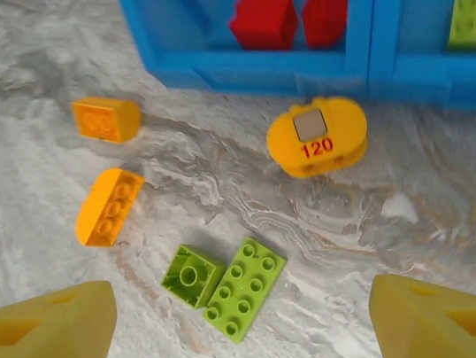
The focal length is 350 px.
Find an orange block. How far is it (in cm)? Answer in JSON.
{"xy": [108, 119], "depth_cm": 28.3}
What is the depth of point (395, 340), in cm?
8.1
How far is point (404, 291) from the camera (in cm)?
7.9
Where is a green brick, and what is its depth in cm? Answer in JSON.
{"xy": [249, 277], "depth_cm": 23.1}
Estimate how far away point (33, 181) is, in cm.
33.4
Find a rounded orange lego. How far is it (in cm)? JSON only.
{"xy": [318, 138], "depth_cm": 21.6}
